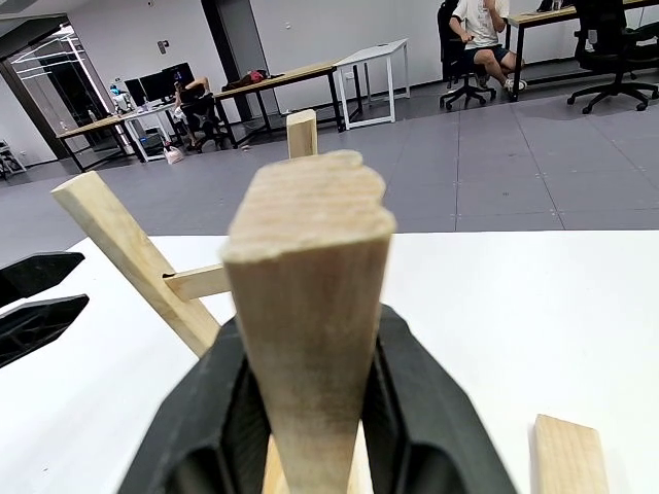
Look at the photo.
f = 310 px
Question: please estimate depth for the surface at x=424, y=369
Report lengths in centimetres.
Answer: ~6.2 cm

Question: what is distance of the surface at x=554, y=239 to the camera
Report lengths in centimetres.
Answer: ~38.6 cm

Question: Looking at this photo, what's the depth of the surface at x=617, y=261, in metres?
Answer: ~0.336 m

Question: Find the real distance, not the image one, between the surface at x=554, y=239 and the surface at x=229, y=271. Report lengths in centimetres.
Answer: ~45.1 cm

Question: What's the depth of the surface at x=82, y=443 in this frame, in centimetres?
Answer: ~32.9 cm

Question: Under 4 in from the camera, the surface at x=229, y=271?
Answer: yes

